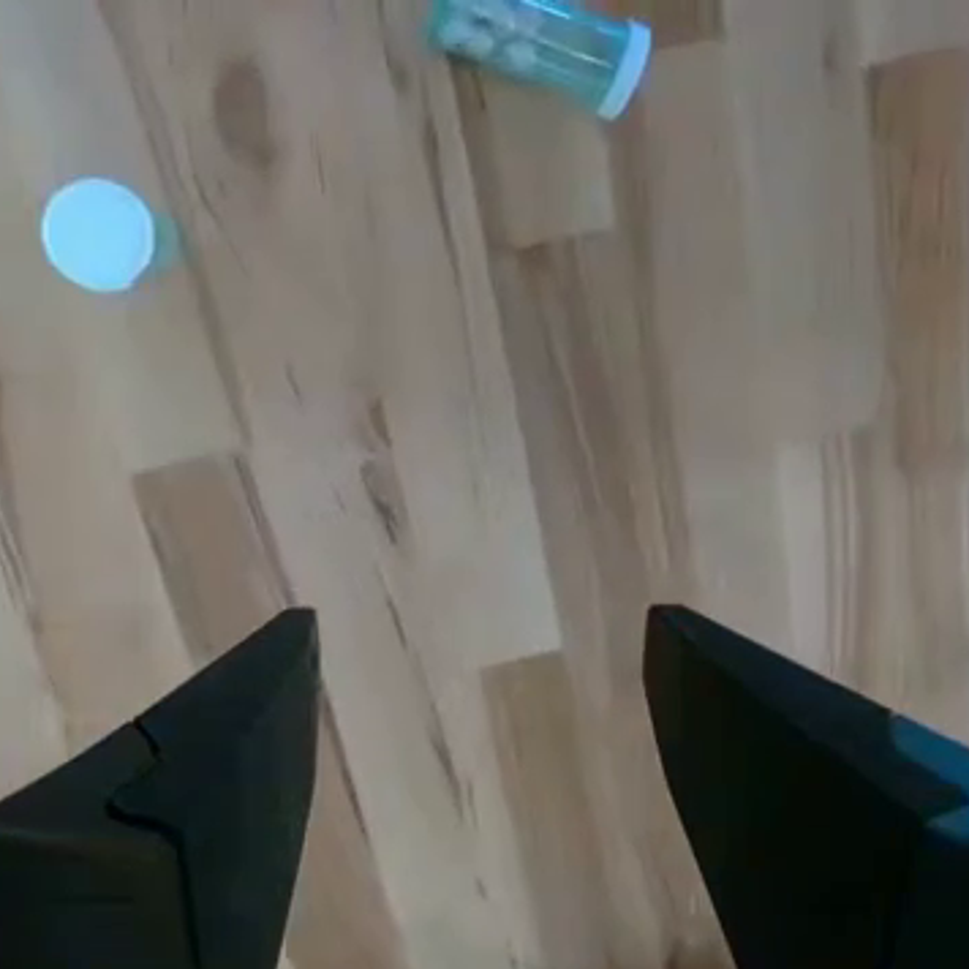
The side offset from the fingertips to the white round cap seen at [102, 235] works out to 9 cm to the left.
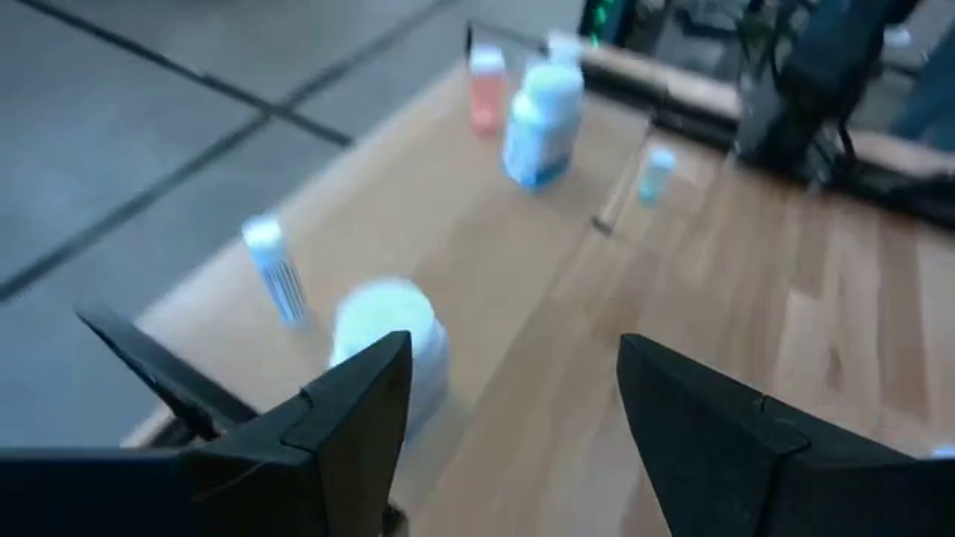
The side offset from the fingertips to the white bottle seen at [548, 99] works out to 3 cm to the right.
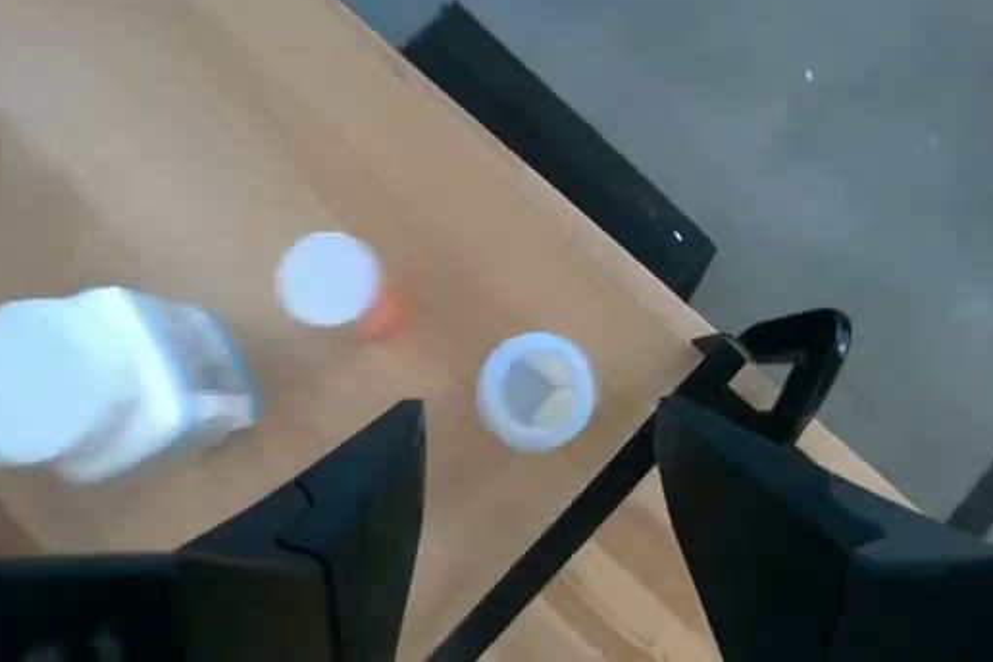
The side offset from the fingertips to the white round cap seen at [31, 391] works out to 12 cm to the left.
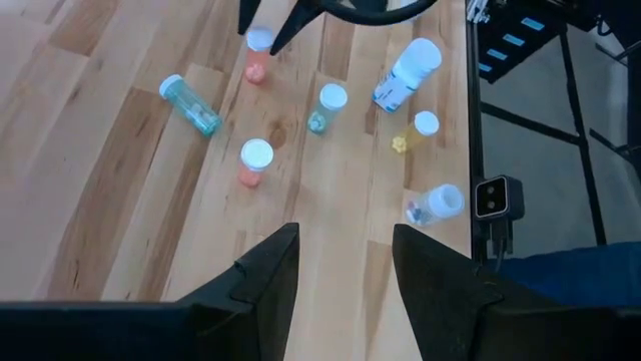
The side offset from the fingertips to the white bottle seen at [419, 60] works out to 9 cm to the right.
